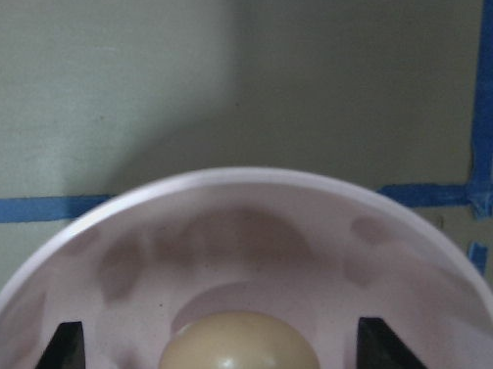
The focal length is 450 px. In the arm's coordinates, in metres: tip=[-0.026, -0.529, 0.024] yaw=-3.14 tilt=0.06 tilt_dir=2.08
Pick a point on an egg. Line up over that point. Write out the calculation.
Egg: at (230, 356)
Where the gripper would land: (217, 332)
Offset right in the picture ≈ 0.004 m
Offset up in the picture ≈ -0.005 m
Picture right, in the arm's axes = (cos(yaw), sin(yaw)) = (cos(-3.14), sin(-3.14)) = (-1.000, -0.002)
Picture up, in the arm's axes = (-sin(yaw), cos(yaw)) = (0.002, -1.000)
Move = offset right × picture right + offset up × picture up = 0.004 × (-1.000, -0.002) + (-0.005) × (0.002, -1.000) = (-0.004, 0.005) m
New position = tip + move = (-0.026, -0.529) + (-0.004, 0.005) = (-0.030, -0.524) m
Distance to move = √((-0.004)² + 0.005²) = 0.006 m
Lined up before moving (within 0.02 m)? 0.006 < 0.02, so yes
